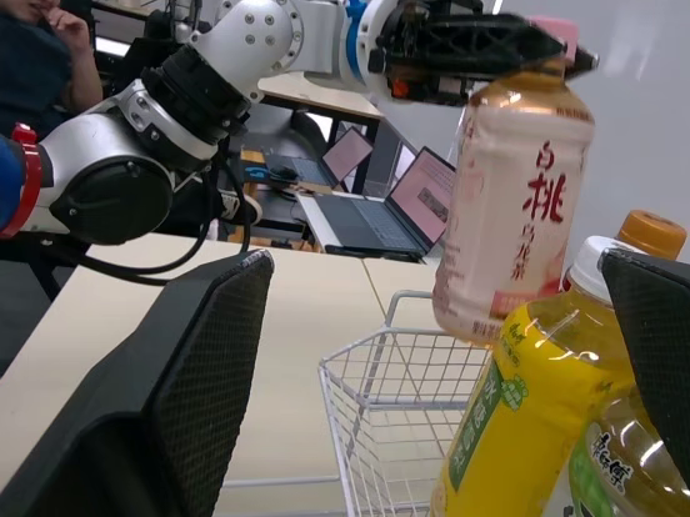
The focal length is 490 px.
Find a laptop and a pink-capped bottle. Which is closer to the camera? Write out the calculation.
Laptop: at (406, 224), depth ≈ 124.7 cm
Pink-capped bottle: at (526, 130), depth ≈ 20.9 cm
Comparison: 20.9 < 124.7
Closer: pink-capped bottle
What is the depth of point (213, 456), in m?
0.072
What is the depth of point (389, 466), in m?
0.427
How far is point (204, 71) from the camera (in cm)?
30.2
